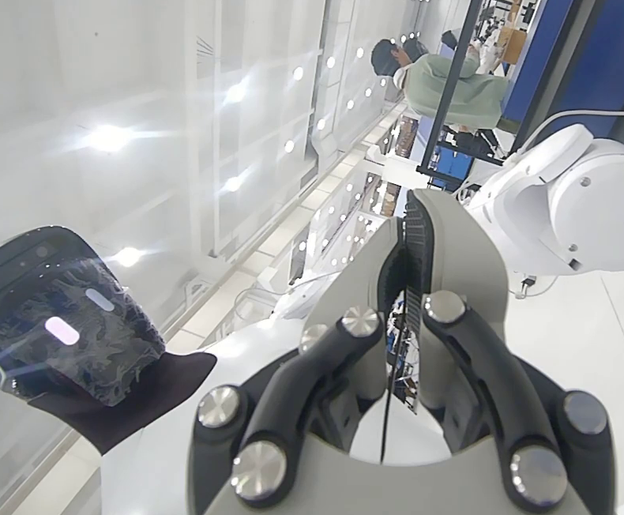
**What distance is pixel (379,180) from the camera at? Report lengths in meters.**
6.109

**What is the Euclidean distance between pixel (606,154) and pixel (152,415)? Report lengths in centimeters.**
52.4

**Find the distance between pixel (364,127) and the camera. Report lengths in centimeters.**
636.5

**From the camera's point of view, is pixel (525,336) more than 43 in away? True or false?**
True

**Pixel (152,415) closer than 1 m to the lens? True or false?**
True

